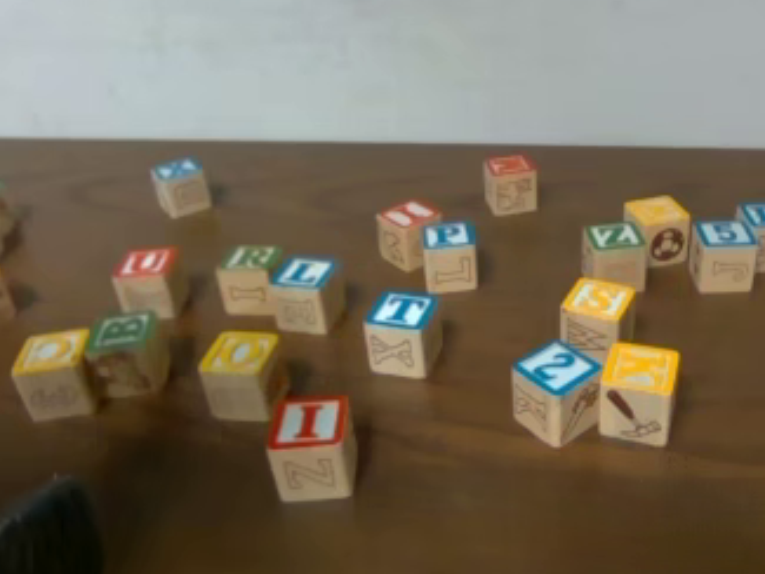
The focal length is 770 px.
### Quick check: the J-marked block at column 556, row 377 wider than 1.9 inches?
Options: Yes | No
No

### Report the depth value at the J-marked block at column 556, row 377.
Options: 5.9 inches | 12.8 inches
12.8 inches

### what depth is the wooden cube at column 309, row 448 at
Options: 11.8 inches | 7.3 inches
11.8 inches

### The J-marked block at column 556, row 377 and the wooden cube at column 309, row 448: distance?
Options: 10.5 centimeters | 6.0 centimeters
10.5 centimeters

